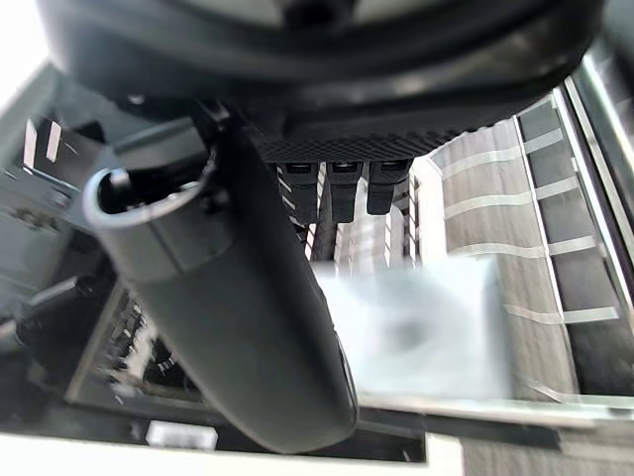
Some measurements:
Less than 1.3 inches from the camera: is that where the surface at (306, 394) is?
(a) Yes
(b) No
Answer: (b)
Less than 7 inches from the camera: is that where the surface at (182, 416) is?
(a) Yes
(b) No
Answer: (b)
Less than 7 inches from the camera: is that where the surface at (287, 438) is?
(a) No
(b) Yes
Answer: (b)
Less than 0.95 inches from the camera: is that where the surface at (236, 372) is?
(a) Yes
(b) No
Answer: (b)
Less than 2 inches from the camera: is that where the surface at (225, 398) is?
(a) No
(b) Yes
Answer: (a)
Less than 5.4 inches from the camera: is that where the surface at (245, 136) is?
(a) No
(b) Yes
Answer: (b)
